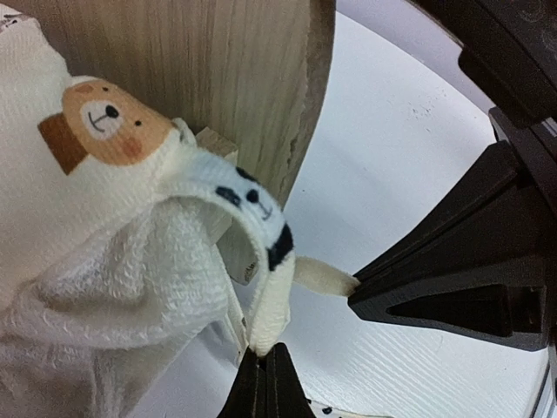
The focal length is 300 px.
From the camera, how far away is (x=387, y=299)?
0.304ft

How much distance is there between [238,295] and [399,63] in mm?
412

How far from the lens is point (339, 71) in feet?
1.12

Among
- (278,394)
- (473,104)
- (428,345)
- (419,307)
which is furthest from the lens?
(473,104)

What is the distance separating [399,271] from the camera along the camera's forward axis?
0.09 meters

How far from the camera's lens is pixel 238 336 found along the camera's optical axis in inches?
6.49

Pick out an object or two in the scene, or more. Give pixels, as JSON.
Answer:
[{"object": "cushion tie", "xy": [271, 300]}]

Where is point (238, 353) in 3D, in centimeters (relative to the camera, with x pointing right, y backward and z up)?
(-1.9, -16.2, -9.0)

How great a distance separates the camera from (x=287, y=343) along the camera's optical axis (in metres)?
0.17

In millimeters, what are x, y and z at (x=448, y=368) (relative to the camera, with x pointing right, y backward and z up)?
(135, -172, -125)

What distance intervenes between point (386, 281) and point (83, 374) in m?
0.17

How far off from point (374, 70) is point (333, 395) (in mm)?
379

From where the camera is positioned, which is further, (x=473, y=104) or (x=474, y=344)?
(x=473, y=104)

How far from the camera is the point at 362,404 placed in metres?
0.15

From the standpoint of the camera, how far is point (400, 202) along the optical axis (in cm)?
24.5

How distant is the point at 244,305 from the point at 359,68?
1.086 ft

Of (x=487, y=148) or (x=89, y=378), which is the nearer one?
(x=487, y=148)

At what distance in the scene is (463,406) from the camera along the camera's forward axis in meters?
0.16
